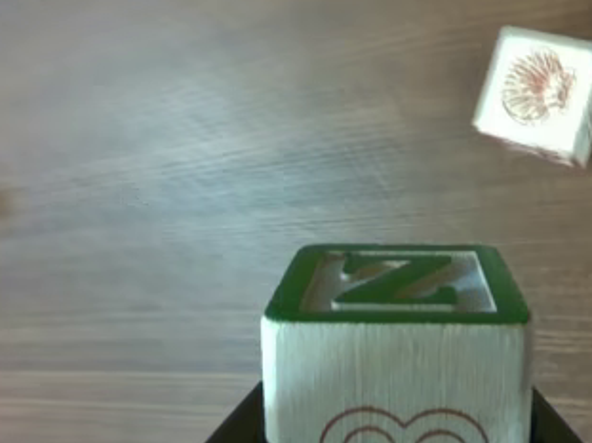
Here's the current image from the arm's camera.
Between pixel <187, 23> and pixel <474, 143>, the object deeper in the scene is pixel <187, 23>.
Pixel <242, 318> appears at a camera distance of 26 cm.
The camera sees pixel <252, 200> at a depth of 26 cm.
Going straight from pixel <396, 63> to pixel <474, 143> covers 4 cm.
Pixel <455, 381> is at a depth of 7 cm.
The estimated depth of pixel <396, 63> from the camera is 22 cm.
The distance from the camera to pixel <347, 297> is 8 cm.
